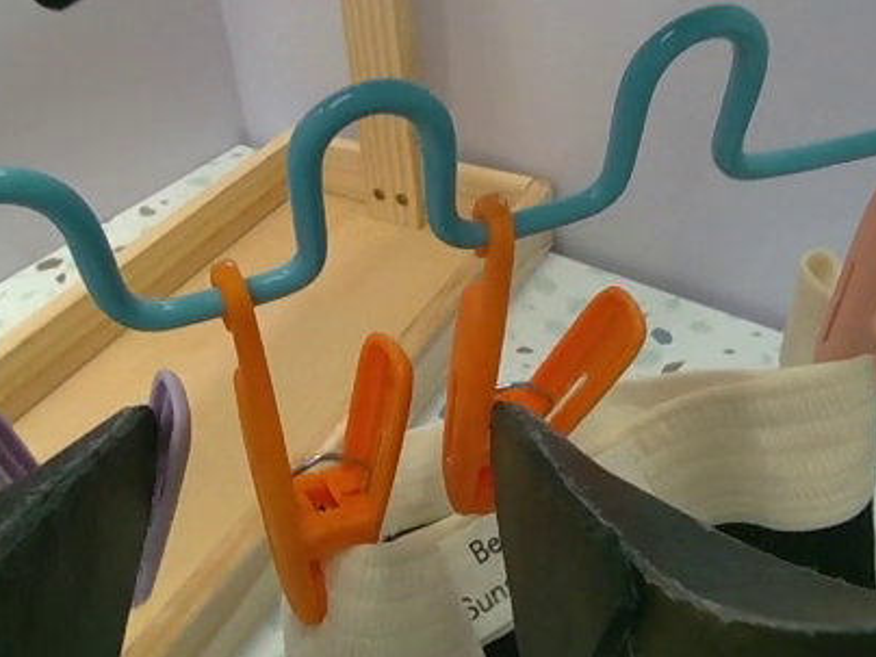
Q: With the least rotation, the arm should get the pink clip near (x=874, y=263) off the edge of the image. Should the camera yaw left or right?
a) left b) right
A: a)
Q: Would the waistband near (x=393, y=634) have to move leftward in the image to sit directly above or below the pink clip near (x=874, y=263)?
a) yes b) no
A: b)
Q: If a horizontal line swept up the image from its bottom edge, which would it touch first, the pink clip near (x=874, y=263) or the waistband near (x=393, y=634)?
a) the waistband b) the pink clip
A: a)
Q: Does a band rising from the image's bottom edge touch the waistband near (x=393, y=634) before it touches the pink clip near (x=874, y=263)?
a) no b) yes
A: b)
